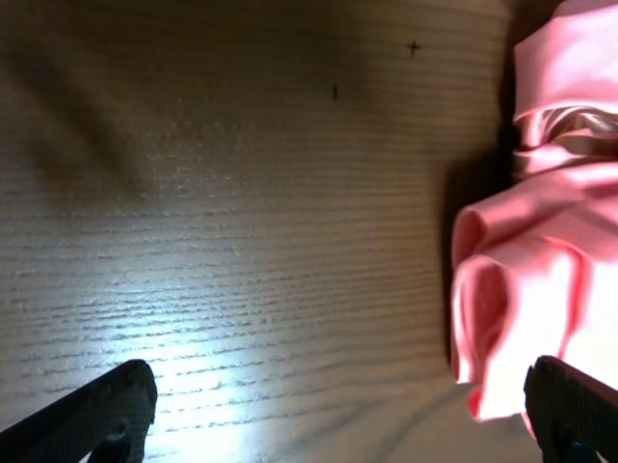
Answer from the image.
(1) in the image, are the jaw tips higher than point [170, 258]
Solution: no
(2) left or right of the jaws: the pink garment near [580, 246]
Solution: right
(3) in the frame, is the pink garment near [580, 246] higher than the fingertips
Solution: yes
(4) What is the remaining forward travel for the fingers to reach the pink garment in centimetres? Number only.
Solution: 8.3
